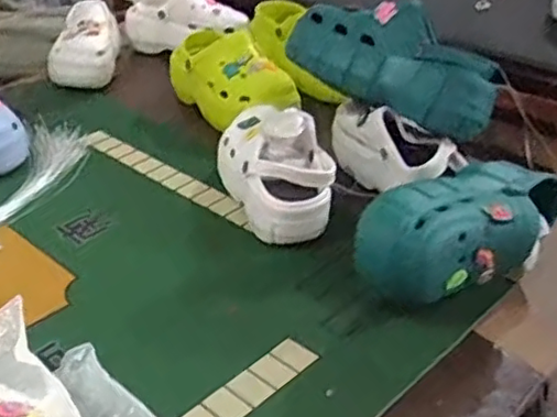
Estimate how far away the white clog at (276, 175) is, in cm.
82.5
